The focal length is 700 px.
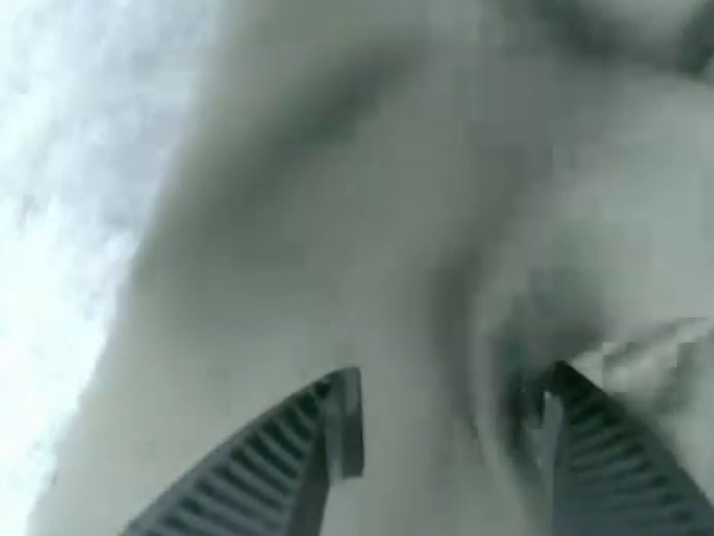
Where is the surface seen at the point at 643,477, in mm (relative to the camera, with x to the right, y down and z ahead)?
(40, 29, 95)

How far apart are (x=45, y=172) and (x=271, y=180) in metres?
0.055

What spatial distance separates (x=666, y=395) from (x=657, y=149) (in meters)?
0.047

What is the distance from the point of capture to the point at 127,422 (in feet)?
0.517

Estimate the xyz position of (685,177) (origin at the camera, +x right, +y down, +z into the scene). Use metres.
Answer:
(0.061, -0.017, 0.127)

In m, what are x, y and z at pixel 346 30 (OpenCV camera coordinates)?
(-0.002, -0.045, 0.134)

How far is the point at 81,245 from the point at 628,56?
0.399 ft

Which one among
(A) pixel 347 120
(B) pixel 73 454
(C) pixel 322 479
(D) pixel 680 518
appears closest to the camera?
(D) pixel 680 518

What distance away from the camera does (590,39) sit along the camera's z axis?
12.8 cm

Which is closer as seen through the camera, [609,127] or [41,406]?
[609,127]

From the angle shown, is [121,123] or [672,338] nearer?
[672,338]

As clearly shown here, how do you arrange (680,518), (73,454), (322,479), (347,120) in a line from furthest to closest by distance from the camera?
(73,454) > (347,120) > (322,479) > (680,518)

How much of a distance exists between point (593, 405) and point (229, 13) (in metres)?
0.104

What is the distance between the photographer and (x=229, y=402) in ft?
0.495

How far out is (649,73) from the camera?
0.126 meters

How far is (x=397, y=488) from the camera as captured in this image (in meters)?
0.148

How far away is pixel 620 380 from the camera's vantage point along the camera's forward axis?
134 millimetres

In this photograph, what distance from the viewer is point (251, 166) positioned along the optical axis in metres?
0.141

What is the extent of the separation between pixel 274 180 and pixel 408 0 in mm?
43

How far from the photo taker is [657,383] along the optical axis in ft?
0.436

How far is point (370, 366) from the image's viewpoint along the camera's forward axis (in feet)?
0.472

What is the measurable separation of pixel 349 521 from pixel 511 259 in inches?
2.60
